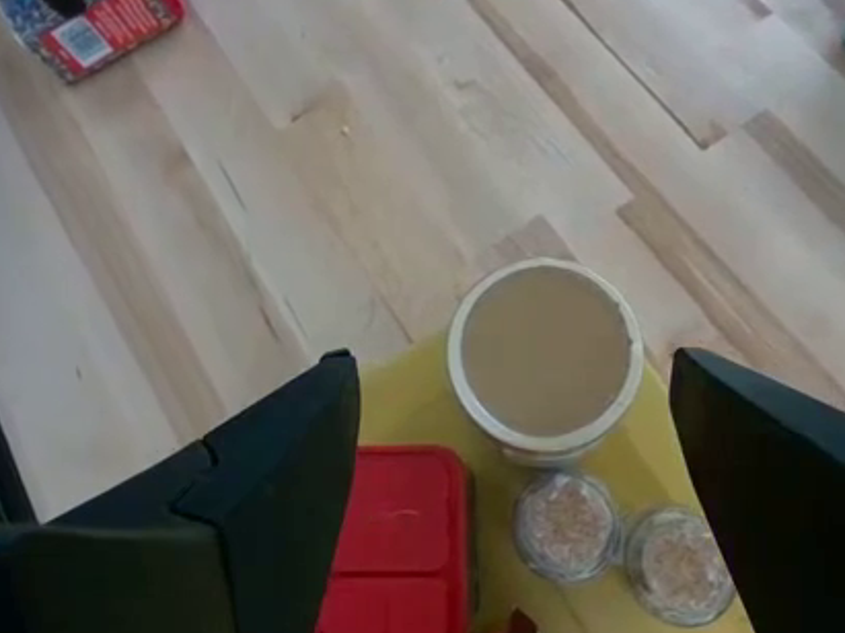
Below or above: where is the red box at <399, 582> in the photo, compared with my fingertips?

In the photo, the red box at <399, 582> is below the fingertips.

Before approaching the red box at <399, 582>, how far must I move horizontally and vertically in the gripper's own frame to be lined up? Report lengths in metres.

It's 0.031 metres to the left and 0.106 metres down in the gripper's frame.

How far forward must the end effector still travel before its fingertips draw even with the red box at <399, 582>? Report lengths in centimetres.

Roughly 6.4 centimetres.

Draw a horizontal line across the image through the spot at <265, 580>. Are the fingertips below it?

No.

